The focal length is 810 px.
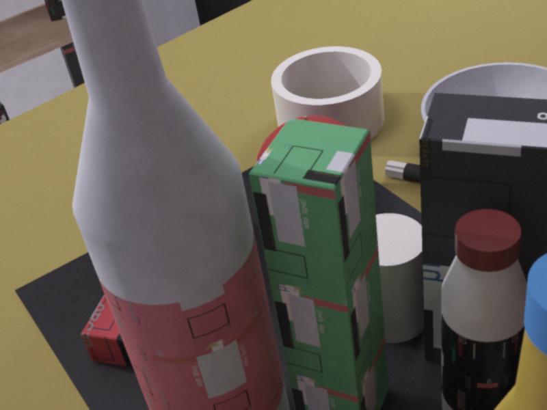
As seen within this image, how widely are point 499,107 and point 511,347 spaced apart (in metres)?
0.12

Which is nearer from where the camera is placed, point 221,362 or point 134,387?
point 221,362

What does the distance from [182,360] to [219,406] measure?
0.131ft

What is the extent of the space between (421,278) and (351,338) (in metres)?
0.11

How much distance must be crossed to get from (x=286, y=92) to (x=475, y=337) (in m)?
0.32

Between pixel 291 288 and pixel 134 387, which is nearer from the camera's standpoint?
pixel 291 288

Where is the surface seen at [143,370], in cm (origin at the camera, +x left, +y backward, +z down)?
(6.4, -39.4, 8.1)

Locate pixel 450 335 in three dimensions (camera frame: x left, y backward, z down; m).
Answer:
(-0.090, -0.412, 0.067)

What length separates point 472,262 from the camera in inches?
14.82

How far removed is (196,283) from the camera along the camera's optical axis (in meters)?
0.35

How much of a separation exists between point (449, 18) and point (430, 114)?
45.5cm

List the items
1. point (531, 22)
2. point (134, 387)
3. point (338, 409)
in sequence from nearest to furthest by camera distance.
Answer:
1. point (338, 409)
2. point (134, 387)
3. point (531, 22)

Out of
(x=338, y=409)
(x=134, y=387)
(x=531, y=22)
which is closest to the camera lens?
(x=338, y=409)

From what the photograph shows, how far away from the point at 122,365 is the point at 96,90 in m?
0.26

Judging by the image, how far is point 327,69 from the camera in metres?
0.72

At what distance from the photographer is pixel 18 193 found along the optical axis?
0.69 meters

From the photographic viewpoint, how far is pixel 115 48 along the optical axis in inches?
11.73

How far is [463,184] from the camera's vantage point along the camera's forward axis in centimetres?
39.8

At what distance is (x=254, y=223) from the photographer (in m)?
0.62

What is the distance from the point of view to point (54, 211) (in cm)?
66.4

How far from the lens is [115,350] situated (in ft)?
1.69

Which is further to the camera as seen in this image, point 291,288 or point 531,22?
point 531,22

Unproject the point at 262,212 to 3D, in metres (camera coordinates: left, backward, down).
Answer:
(0.005, -0.362, 0.003)
